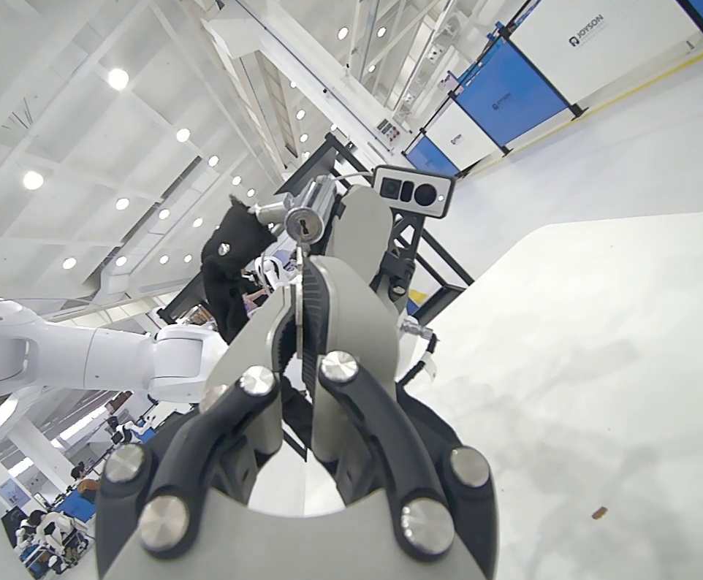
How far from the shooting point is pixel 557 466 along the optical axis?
11.33 inches

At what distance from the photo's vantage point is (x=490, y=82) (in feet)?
13.52

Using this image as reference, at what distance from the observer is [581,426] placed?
0.987ft

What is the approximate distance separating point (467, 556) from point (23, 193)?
4.95m

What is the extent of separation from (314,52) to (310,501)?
14.374ft

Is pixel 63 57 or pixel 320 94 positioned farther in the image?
pixel 320 94

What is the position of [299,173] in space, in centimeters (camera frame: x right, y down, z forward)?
(-16.5, -36.4, 105.5)

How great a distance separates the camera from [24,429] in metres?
4.62

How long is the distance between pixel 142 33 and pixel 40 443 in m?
5.79

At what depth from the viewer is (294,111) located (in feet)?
18.72

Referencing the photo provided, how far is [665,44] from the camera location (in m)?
2.71

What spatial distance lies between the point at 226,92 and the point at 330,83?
1831 millimetres

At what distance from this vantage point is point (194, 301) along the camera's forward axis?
1132 millimetres

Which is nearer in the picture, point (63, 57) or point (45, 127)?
point (63, 57)

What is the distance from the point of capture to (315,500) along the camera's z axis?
0.49 metres

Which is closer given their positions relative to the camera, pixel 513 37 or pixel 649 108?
pixel 649 108

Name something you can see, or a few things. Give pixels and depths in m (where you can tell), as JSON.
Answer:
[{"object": "keyhole", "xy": [302, 226], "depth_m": 0.163}, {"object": "key", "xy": [299, 258]}, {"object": "lock", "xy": [317, 193], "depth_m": 0.176}]

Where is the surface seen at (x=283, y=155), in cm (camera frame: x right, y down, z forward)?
(-133.1, -260.1, 650.4)
